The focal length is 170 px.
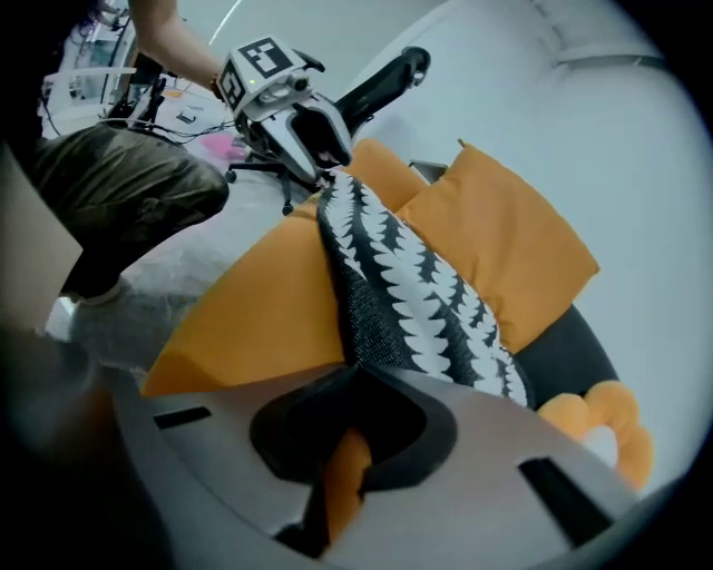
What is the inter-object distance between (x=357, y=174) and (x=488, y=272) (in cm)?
46.7

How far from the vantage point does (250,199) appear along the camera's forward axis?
781mm

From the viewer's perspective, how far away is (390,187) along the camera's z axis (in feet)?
1.642

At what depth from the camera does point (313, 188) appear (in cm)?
135.0

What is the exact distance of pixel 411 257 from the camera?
233 millimetres

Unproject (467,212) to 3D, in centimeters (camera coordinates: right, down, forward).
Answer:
(27.5, -18.2, 36.9)

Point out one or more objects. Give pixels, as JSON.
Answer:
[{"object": "blanket", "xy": [412, 290]}]

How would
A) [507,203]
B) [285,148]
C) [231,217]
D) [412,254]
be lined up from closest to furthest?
1. [285,148]
2. [412,254]
3. [507,203]
4. [231,217]

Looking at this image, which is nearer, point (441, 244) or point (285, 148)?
point (285, 148)

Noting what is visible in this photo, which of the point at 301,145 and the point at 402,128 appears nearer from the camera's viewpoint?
the point at 301,145

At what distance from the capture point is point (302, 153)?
163 mm

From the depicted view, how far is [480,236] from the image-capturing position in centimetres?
35.5

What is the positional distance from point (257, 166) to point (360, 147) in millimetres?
830

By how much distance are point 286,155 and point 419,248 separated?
8.49 inches

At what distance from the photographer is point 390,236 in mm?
236

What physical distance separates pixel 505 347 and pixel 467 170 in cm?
47.5

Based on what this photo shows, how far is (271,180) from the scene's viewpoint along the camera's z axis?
3.398 feet

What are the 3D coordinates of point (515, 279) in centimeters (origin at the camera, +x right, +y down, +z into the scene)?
(37.0, -0.8, 31.7)
